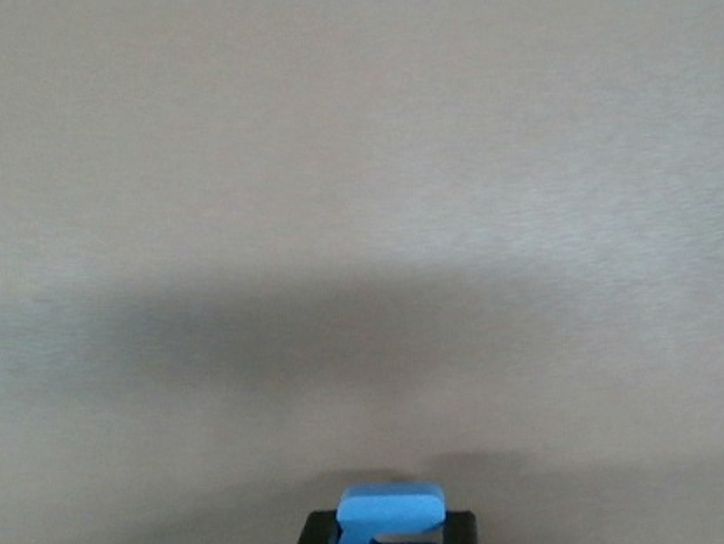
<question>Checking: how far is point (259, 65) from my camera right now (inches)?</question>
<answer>7.2 inches.</answer>
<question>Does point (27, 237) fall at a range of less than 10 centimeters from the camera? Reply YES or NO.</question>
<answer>NO.</answer>
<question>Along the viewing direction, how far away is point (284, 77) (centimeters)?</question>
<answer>18.2 centimeters.</answer>
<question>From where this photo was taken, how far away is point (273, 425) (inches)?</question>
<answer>7.1 inches.</answer>
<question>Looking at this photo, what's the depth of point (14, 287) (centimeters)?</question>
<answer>19.0 centimeters.</answer>
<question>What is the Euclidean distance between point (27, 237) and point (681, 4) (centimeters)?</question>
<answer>18.2 centimeters.</answer>
